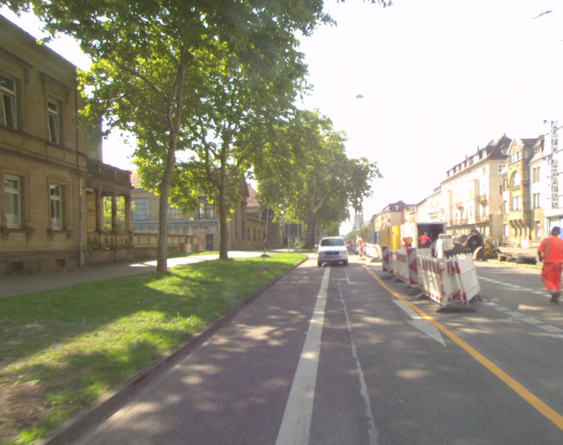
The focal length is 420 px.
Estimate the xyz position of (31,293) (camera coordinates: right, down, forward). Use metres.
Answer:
(-7.05, 2.07, 13.11)

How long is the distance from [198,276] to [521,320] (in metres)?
12.1

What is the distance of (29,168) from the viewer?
61.2 feet

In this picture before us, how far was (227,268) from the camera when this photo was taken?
70.9ft

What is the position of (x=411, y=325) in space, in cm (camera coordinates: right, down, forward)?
(250, 196, 771)

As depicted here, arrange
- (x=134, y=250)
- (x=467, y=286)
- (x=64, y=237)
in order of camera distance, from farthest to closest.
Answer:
(x=134, y=250)
(x=64, y=237)
(x=467, y=286)

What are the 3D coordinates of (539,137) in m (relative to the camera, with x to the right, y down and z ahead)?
(39.24, -12.75, 60.55)

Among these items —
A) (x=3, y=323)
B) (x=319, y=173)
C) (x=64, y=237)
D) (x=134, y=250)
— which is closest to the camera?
(x=3, y=323)

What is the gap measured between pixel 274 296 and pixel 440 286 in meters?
6.07

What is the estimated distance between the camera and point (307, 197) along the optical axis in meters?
63.5

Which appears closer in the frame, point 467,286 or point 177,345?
point 177,345

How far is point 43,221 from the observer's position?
761 inches

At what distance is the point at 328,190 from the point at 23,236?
55.7 metres

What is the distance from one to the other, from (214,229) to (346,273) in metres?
32.4

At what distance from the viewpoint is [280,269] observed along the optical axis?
2133cm

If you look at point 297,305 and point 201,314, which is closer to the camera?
point 201,314

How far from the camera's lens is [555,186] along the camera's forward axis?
47884 millimetres

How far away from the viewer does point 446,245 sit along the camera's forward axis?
26479mm

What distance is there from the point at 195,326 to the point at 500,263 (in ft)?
59.6

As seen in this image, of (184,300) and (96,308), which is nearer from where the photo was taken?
(96,308)

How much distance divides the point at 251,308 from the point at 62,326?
4387 mm

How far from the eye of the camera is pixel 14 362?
5.89m

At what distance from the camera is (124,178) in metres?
27.0
